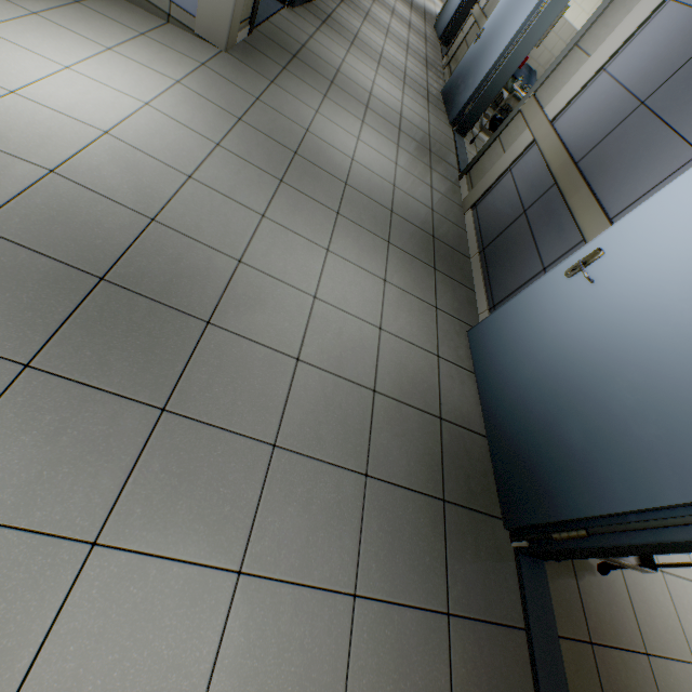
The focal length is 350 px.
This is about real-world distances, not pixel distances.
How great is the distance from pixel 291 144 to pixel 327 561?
3.14 m

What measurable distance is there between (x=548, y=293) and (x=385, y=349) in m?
1.10

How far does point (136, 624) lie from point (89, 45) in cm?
359

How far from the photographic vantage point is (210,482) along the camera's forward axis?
1404 millimetres

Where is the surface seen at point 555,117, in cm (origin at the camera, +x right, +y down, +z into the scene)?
(197, -215, 326)

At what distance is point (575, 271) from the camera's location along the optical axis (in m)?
2.07

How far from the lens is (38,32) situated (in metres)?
2.38

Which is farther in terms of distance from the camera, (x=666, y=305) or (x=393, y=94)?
(x=393, y=94)

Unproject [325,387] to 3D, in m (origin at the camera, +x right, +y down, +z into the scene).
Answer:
(-0.11, 0.23, 1.91)

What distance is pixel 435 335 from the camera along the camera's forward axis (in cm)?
263

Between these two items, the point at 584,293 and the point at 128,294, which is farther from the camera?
the point at 584,293

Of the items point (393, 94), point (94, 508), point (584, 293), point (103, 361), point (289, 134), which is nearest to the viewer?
point (94, 508)

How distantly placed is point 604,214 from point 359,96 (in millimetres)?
3533

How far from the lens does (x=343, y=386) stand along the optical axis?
197 centimetres

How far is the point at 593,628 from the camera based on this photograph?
1.95 metres

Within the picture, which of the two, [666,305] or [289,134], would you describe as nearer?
[666,305]

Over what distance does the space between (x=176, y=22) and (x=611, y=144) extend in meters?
3.87

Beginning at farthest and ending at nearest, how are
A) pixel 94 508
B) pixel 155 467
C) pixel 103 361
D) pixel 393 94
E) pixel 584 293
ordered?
1. pixel 393 94
2. pixel 584 293
3. pixel 103 361
4. pixel 155 467
5. pixel 94 508

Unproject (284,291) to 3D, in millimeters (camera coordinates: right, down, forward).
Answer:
(-376, -336, 2127)

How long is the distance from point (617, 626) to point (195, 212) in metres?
3.54

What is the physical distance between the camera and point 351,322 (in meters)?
2.27

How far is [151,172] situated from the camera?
6.88 ft

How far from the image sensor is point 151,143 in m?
2.22
